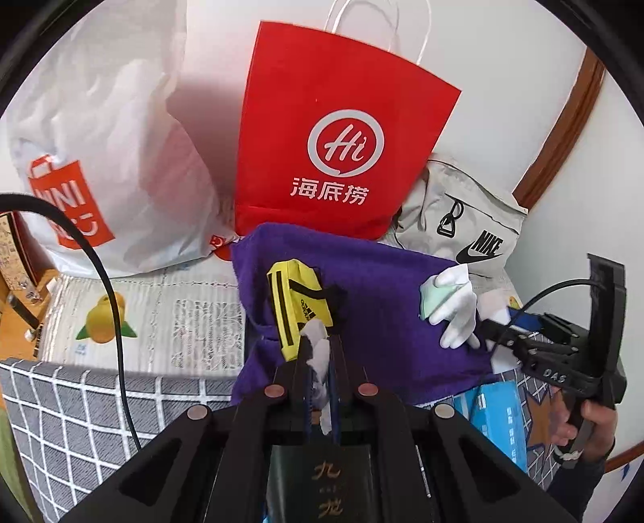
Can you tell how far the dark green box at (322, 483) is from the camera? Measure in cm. Looks like 13.1 centimeters.
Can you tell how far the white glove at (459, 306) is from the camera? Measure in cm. Looks like 29.9 centimeters.
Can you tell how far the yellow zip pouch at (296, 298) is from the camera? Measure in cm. Looks like 24.5 centimeters.
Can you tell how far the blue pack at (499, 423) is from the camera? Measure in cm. Looks like 19.3 centimeters.
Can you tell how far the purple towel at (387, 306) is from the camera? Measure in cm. Looks like 31.9 centimeters.
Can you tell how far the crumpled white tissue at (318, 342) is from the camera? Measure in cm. Looks like 11.2 centimeters.
